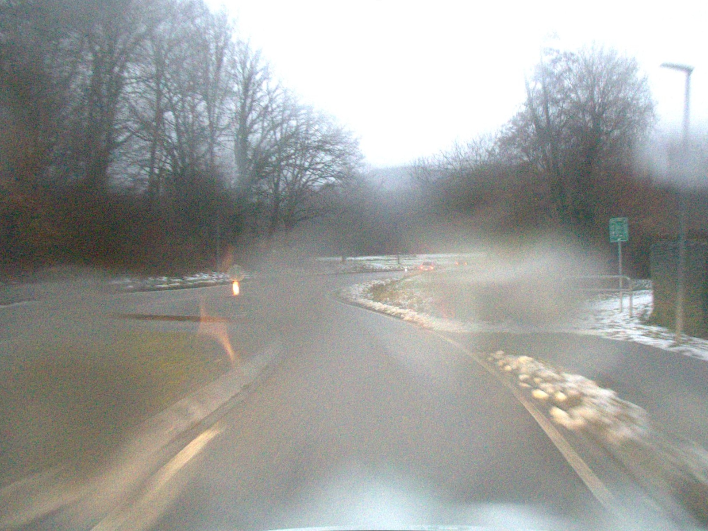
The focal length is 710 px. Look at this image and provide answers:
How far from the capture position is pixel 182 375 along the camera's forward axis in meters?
8.86

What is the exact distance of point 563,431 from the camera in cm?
685

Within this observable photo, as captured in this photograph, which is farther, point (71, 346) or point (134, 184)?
point (134, 184)

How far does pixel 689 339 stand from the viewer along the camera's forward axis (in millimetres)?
14734

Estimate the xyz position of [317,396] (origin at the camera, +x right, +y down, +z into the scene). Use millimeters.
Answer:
(-436, 1483, 8516)

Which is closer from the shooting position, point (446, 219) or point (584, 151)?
point (584, 151)

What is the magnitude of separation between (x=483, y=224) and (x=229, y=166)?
3481cm

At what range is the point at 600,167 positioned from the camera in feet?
113

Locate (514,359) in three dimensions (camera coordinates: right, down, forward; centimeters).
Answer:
(266, 149, 1176)

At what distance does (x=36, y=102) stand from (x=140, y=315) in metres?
16.8

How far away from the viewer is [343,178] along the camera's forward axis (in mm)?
77687

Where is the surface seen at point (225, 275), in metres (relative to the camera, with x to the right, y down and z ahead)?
(-4.97, 0.35, 27.88)

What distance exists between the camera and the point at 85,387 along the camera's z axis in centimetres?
781

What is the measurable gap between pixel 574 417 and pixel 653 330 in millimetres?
9411

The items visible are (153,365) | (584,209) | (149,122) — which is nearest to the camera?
(153,365)

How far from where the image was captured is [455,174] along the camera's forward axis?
4744 centimetres

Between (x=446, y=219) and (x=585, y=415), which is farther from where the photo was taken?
(x=446, y=219)

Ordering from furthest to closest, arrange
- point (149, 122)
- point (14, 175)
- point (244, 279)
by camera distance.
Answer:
point (149, 122) → point (14, 175) → point (244, 279)

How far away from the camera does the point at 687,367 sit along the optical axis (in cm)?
1027

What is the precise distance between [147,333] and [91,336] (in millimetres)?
997

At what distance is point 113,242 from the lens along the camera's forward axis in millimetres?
44524

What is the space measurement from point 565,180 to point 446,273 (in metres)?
24.3

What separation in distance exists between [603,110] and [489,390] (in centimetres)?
3146
